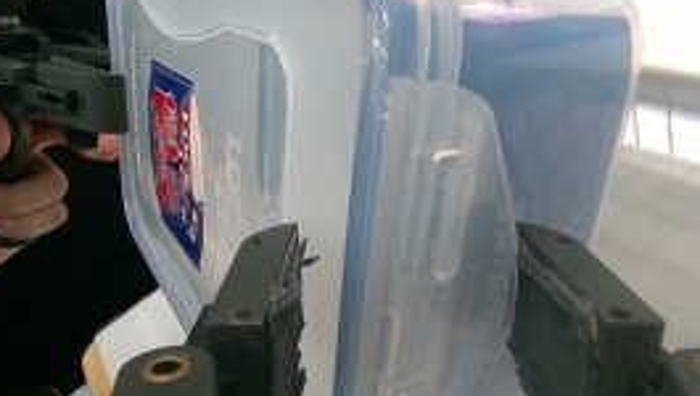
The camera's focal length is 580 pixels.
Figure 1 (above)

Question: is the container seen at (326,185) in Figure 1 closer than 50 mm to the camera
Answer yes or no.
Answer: no

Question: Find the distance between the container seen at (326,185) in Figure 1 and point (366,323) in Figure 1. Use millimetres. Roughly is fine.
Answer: 28 mm

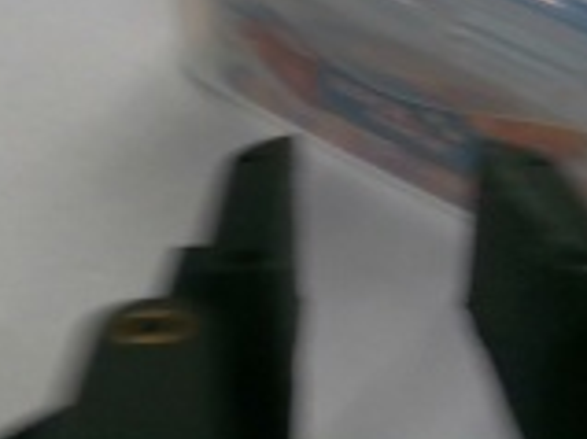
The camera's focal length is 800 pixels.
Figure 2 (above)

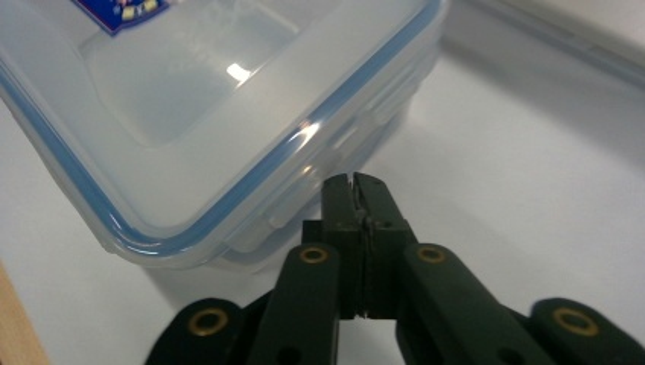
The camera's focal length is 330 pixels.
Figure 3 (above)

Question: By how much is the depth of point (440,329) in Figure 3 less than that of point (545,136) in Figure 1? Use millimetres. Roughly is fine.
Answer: 54 mm

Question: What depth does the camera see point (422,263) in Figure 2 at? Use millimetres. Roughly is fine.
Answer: 169 mm

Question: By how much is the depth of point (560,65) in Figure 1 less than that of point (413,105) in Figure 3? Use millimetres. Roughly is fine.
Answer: 64 mm

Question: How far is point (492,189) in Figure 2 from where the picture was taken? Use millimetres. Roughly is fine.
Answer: 103 mm

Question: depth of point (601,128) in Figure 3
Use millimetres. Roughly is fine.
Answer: 148 mm

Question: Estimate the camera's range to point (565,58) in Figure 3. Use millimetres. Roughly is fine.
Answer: 164 mm

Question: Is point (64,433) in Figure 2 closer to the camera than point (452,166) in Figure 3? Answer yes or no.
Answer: yes

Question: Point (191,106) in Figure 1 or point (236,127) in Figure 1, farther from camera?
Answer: point (191,106) in Figure 1

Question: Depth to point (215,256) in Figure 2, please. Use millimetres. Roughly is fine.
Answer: 87 mm

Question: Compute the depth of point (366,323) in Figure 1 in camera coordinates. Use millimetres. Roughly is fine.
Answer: 92 mm

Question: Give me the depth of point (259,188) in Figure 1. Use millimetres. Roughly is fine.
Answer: 154 mm

